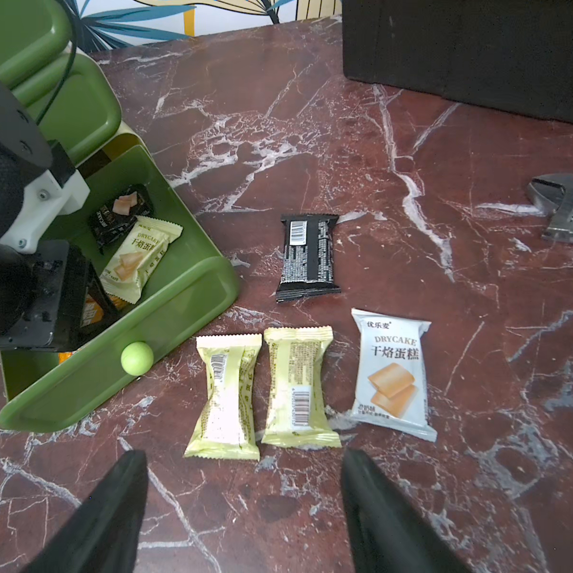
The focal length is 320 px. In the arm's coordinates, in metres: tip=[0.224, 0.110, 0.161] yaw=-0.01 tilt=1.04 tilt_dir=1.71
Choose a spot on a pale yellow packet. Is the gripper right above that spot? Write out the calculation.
Pale yellow packet: at (228, 396)
Where the gripper would land: (295, 484)
Gap right in the picture ~ -0.042 m
Gap up in the picture ~ 0.051 m
Picture right, in the arm's axes = (cos(yaw), sin(yaw)) = (cos(-0.01), sin(-0.01)) = (1.000, -0.010)
Picture up, in the arm's axes = (-sin(yaw), cos(yaw)) = (0.010, 1.000)
Move = gap right * picture right + gap up * picture up = -0.042 * (1.000, -0.010) + 0.051 * (0.010, 1.000) = (-0.041, 0.051) m
New position = tip + move = (0.224, 0.110) + (-0.041, 0.051) = (0.183, 0.161) m
Length of the move = sqrt((-0.041)**2 + 0.051**2) = 0.065 m
Lined up (within 0.02 m)? 0.065 >= 0.02, so no
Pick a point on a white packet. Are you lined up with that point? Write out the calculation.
White packet: at (393, 372)
Where the gripper would land: (295, 484)
Gap right in the picture ~ 0.074 m
Gap up in the picture ~ 0.062 m
Picture right, in the arm's axes = (cos(yaw), sin(yaw)) = (cos(-0.01), sin(-0.01)) = (1.000, -0.010)
Picture up, in the arm's axes = (-sin(yaw), cos(yaw)) = (0.010, 1.000)
Move = gap right * picture right + gap up * picture up = 0.074 * (1.000, -0.010) + 0.062 * (0.010, 1.000) = (0.075, 0.061) m
New position = tip + move = (0.224, 0.110) + (0.075, 0.061) = (0.299, 0.171) m
Length of the move = sqrt(0.075**2 + 0.061**2) = 0.097 m
Lined up (within 0.02 m)? 0.097 >= 0.02, so no
